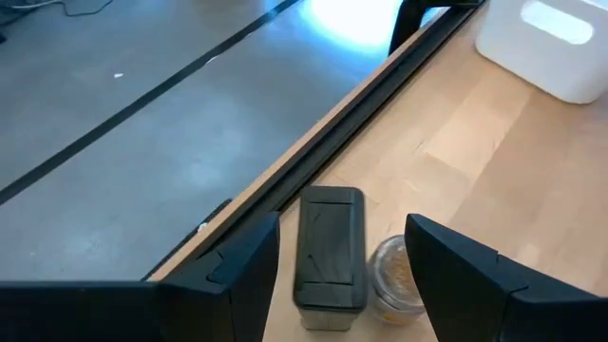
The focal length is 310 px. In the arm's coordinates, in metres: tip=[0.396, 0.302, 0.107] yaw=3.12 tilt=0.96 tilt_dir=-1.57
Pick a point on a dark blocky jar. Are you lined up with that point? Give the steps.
Dark blocky jar: at (330, 249)
Spot straight below the gripper: (333, 257)
Error right in the picture ~ -0.001 m
Error up in the picture ~ 0.003 m
Picture right, in the arm's axes = (cos(yaw), sin(yaw)) = (cos(3.12), sin(3.12)) = (-1.000, 0.022)
Picture up, in the arm's axes = (-sin(yaw), cos(yaw)) = (-0.022, -1.000)
Move = error right * picture right + error up * picture up = -0.001 * (-1.000, 0.022) + 0.003 * (-0.022, -1.000) = (0.001, -0.003) m
Goal = tip + move = (0.396, 0.302) + (0.001, -0.003) = (0.397, 0.299) m
Distance to move = sqrt(0.001**2 + (-0.003)**2) = 0.003 m
Lined up (within 0.02 m)? 0.003 < 0.02, so yes
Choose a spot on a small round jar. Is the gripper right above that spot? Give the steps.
Small round jar: at (394, 279)
Spot straight below the gripper: (333, 257)
Error right in the picture ~ 0.033 m
Error up in the picture ~ -0.001 m
Picture right, in the arm's axes = (cos(yaw), sin(yaw)) = (cos(3.12), sin(3.12)) = (-1.000, 0.022)
Picture up, in the arm's axes = (-sin(yaw), cos(yaw)) = (-0.022, -1.000)
Move = error right * picture right + error up * picture up = 0.033 * (-1.000, 0.022) + (-0.001) * (-0.022, -1.000) = (-0.033, 0.002) m
Goal = tip + move = (0.396, 0.302) + (-0.033, 0.002) = (0.363, 0.304) m
Distance to move = sqrt((-0.033)**2 + 0.002**2) = 0.033 m
Lined up (within 0.02 m)? 0.033 >= 0.02, so no
